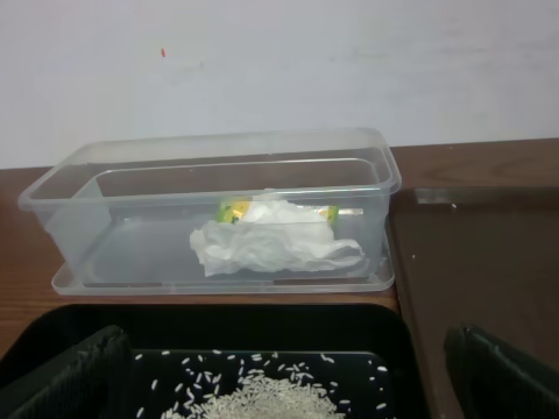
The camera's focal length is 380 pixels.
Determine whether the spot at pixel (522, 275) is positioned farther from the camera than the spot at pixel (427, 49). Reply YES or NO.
NO.
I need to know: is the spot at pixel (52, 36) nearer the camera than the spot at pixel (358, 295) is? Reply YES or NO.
NO.
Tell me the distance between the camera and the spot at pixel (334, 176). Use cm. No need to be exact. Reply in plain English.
About 42 centimeters.
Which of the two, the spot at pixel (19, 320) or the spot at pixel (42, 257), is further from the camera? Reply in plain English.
Probably the spot at pixel (42, 257).
